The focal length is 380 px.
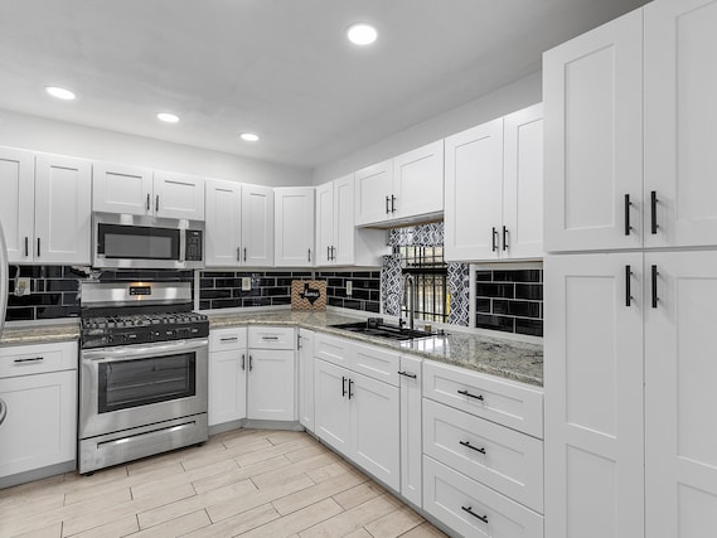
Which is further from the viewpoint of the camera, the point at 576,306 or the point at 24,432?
the point at 24,432

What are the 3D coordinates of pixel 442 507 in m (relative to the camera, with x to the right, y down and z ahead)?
(0.43, 1.22, 1.93)

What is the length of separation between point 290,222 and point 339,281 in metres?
0.81

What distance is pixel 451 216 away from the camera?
2.33 metres

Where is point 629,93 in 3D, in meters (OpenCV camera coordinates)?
(0.93, -0.60, 1.30)

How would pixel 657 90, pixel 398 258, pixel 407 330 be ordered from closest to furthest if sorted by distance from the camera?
pixel 657 90 < pixel 407 330 < pixel 398 258

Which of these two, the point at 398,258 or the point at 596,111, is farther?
the point at 398,258

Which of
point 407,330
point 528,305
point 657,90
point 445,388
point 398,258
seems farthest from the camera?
point 398,258

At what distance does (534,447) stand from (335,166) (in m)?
3.31

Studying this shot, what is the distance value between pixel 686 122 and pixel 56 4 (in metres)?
2.57

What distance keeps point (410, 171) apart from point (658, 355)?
1.82 metres

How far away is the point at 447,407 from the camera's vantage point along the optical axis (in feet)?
6.29

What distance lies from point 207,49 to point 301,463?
2698 mm

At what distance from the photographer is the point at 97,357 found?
8.41 ft

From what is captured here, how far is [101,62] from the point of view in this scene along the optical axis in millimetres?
2172

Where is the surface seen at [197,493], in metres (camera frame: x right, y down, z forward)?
(-1.00, 1.39, 2.32)

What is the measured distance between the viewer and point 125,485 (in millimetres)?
2406

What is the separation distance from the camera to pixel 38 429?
94.8 inches

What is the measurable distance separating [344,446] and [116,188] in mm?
2641

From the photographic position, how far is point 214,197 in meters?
3.44

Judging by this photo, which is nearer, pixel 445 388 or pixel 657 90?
pixel 657 90

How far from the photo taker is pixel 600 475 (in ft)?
4.48

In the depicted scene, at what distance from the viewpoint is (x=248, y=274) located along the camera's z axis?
3982 millimetres
